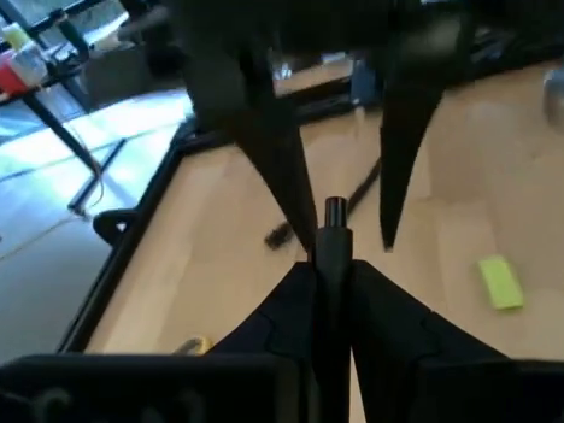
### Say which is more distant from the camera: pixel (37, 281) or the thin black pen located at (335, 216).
pixel (37, 281)

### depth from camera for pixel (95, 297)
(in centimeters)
46.6 centimeters

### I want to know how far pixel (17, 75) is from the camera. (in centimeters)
196.3 centimeters

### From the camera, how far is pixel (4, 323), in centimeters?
204.4 centimeters

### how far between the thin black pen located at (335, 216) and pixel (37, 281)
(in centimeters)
251.6 centimeters

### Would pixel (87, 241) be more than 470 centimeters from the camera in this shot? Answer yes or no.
no

